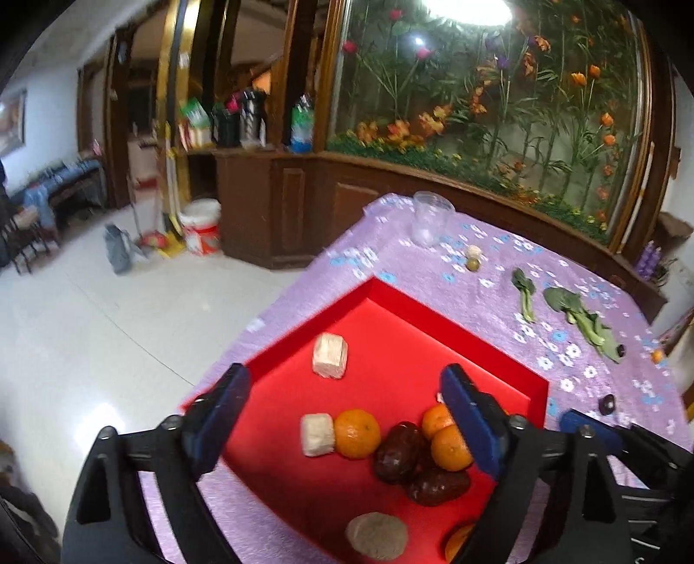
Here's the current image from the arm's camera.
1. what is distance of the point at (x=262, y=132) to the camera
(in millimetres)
about 1381 millimetres
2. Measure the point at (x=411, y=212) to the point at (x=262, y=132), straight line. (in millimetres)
about 1313 millimetres
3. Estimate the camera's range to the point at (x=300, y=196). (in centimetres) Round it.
about 143 centimetres
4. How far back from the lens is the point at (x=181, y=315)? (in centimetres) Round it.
about 125 centimetres
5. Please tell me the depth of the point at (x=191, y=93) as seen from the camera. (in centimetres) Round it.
about 121 centimetres
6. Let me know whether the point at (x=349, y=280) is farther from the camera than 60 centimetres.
no
